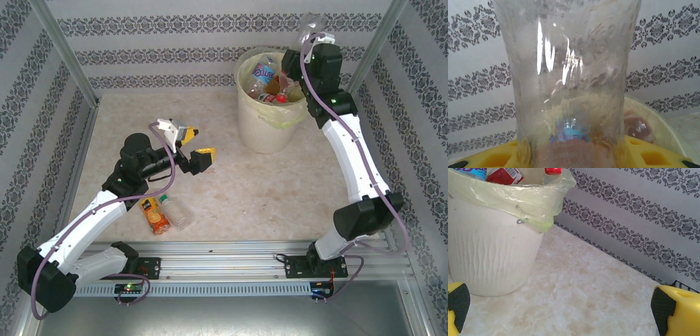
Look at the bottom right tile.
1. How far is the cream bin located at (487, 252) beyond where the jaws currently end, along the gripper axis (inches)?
About 9.1 in
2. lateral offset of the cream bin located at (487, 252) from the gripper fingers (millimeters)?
143 mm left
